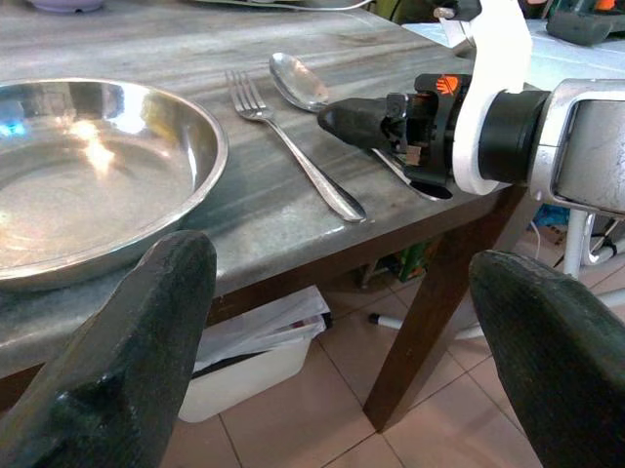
Where along the depth axis is the point at 172,267, counting from the camera in meters? Leave out the unit.
=> 0.079
Which is farther from the spot the photo was taken from, the point at 17,65 or the point at 582,49?
=> point at 582,49
How far away from the viewer does the point at 397,220 sit in meters? Leave out the unit.
=> 0.240
The point at 294,240 is how far from the camera in meters? Leave out the unit.
=> 0.208
What's the distance from my viewpoint to the point at 299,374 in meters? Leave out the unit.
=> 0.914
Estimate the distance from the camera to the point at 212,168. In meters, please. Leave out the unit.
=> 0.209
